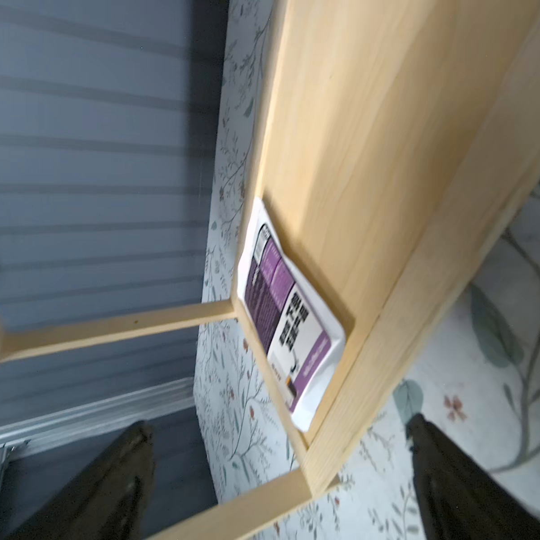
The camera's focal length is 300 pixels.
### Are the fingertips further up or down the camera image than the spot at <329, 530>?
up

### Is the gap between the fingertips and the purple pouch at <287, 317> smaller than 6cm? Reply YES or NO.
NO

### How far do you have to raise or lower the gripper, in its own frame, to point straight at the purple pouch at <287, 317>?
3.4cm down

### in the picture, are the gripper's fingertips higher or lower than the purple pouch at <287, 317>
lower

